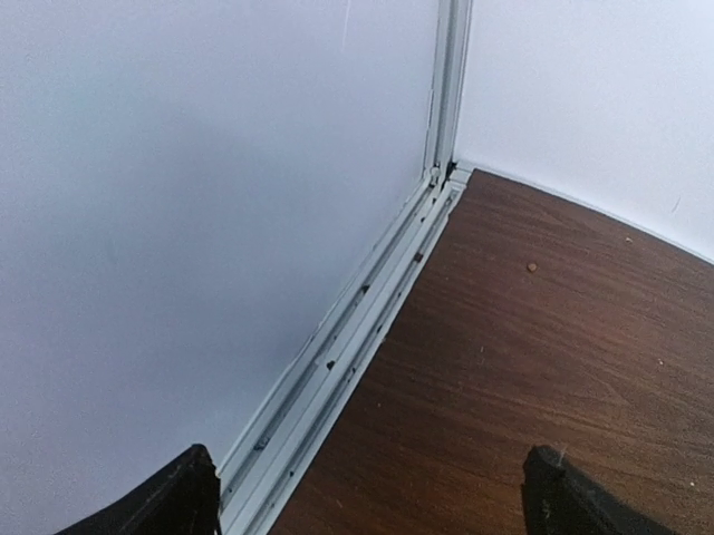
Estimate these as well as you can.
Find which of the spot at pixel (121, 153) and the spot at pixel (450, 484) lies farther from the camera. the spot at pixel (450, 484)
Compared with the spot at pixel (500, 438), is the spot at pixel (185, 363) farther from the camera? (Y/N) N
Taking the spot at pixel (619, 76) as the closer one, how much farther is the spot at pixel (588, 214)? 87 millimetres
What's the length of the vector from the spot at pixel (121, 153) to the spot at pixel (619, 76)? 433 millimetres
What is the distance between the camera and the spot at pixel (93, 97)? 83 millimetres
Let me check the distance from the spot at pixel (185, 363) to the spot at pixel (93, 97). 125 millimetres
